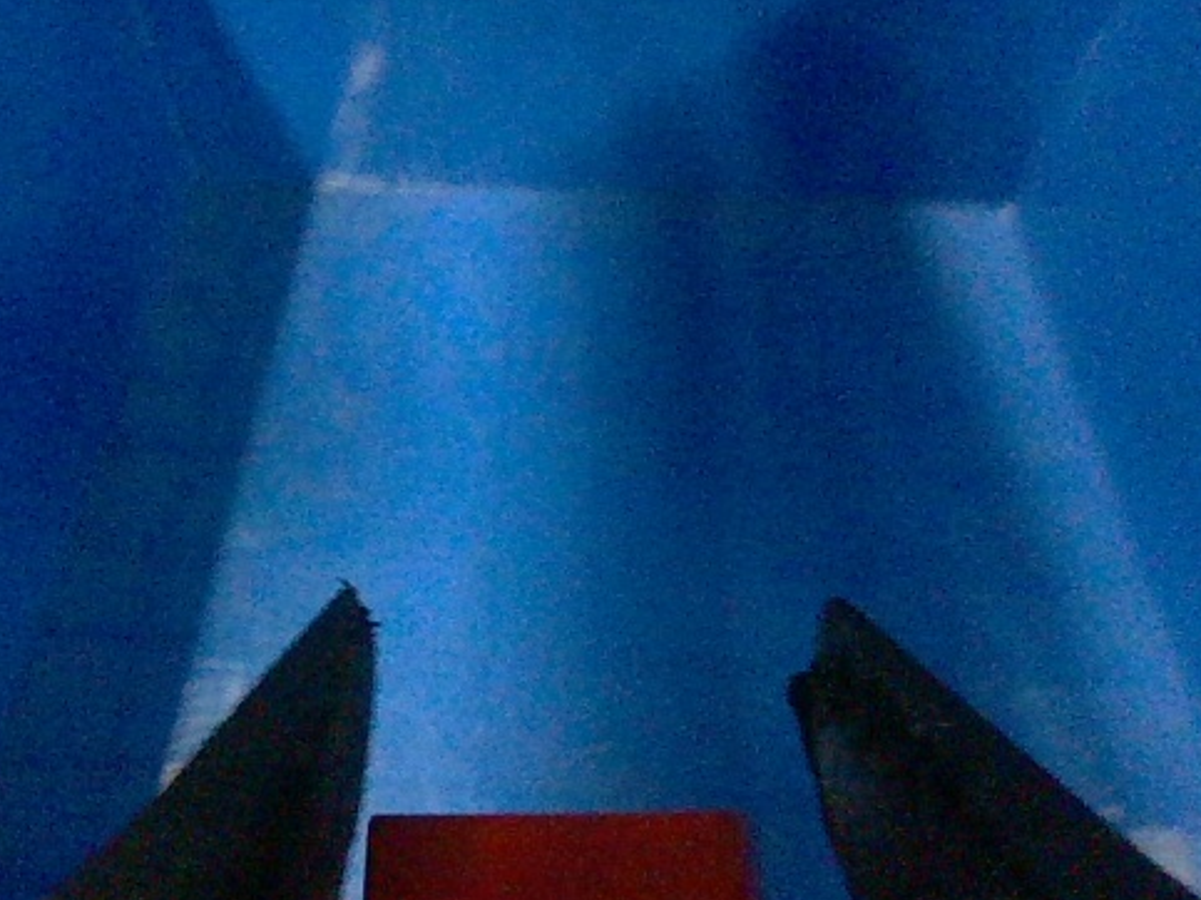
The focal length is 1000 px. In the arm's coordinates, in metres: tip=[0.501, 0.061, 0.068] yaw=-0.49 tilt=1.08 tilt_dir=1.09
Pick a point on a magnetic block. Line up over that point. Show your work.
Magnetic block: pixel (565, 891)
Going straight down, the gripper lands at: (543, 850)
Gap right in the image: about -0.003 m
Gap up in the image: about -0.026 m
Image right, in the arm's axes = (cos(yaw), sin(yaw)) = (cos(-0.49), sin(-0.49)) = (0.882, -0.471)
Image up, in the arm's axes = (-sin(yaw), cos(yaw)) = (0.471, 0.882)
Move = gap right * image right + gap up * image up = -0.003 * (0.882, -0.471) + (-0.026) * (0.471, 0.882) = (-0.015, -0.022) m
Target = tip + move = (0.501, 0.061) + (-0.015, -0.022) = (0.486, 0.039) m
Distance to move = sqrt((-0.015)^2 + (-0.022)^2) = 0.027 m
Lined up before moving (within 0.02 m)? 0.027 >= 0.02, so no
